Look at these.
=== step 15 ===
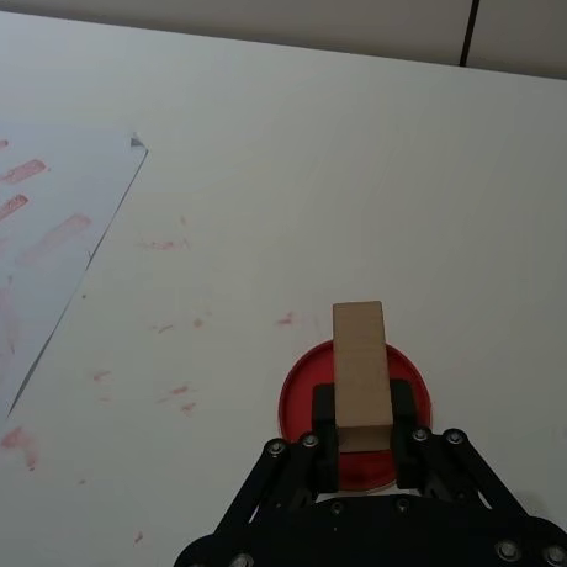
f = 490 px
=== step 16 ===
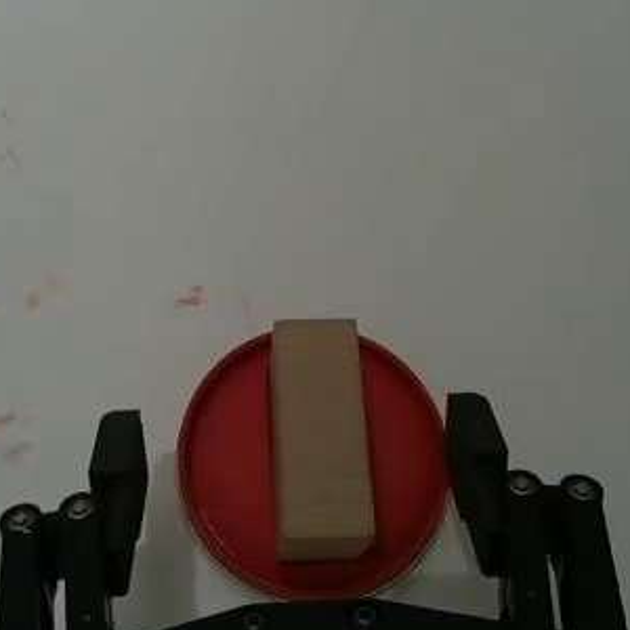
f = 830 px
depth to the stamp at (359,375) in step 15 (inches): 6
